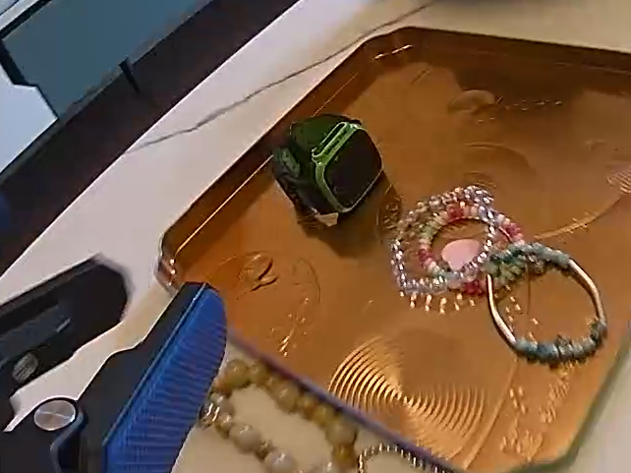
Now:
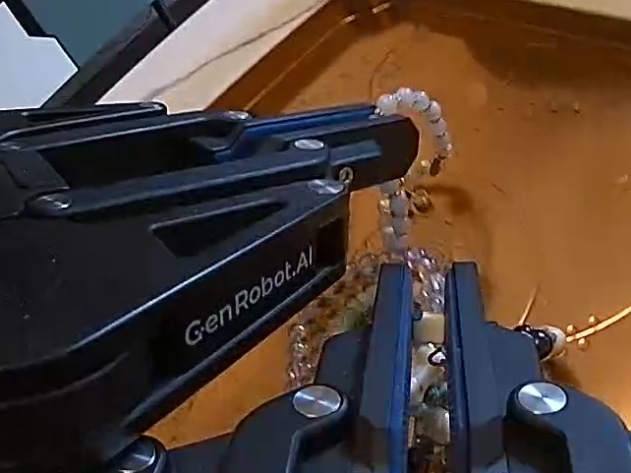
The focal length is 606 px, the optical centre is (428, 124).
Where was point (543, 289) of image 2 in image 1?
[553, 202]
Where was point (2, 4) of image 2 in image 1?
out of view
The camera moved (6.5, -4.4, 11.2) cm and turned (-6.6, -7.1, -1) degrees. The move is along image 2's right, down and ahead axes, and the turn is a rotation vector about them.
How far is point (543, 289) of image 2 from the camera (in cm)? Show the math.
Match in image 1: (553, 202)
Lens distortion: too large to triangulate
Depth ≈ 18.1 cm
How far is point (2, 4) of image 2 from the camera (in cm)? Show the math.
Match in image 1: out of view, so can't triangulate
Depth ≈ 89.7 cm
